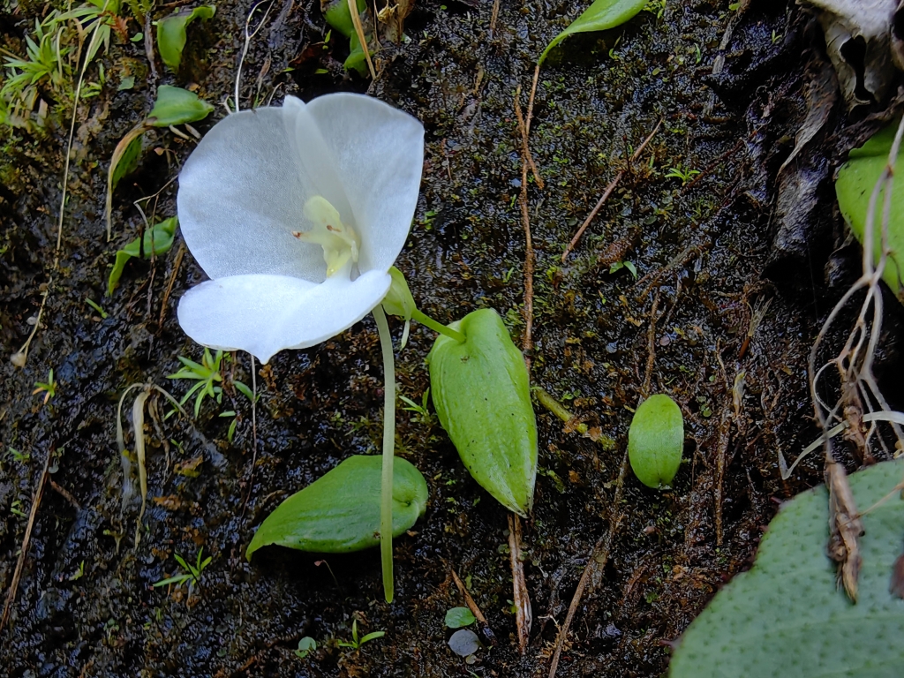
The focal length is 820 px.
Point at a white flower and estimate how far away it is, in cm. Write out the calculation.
Location: (296, 219)
Opposite edges: (205, 345), (380, 101)
Size in the image = √((380 - 205)² + (345 - 101)²) = 300 px
True size ≈ 5.8 cm
Depth = focal length · true size / size in the image = 820 · 5.8 / 300 = 15.9 cm
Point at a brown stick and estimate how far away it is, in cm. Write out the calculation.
Location: (528, 242)
Opposite edges: (520, 90), (528, 370)
Size in the image = √((528 - 520)² + (370 - 90)²) = 280 px
True size ≈ 7.0 cm
Depth = focal length · true size / size in the image = 820 · 7.0 / 280 = 20.5 cm
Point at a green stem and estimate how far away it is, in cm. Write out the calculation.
Location: (387, 450)
Opposite edges: (381, 306), (387, 602)
Size in the image = √((387 - 381)² + (602 - 306)²) = 296 px
True size ≈ 5.8 cm
Depth = focal length · true size / size in the image = 820 · 5.8 / 296 = 16.1 cm
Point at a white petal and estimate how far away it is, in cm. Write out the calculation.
Location: (276, 311)
Opposite edges: (179, 322), (381, 298)
Size in the image = √((381 - 179)² + (322 - 298)²) = 203 px
True size ≈ 3.7 cm
Depth = focal length · true size / size in the image = 820 · 3.7 / 203 = 14.9 cm
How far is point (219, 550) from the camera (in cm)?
19.3
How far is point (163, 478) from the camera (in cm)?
20.4
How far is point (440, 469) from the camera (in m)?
0.19
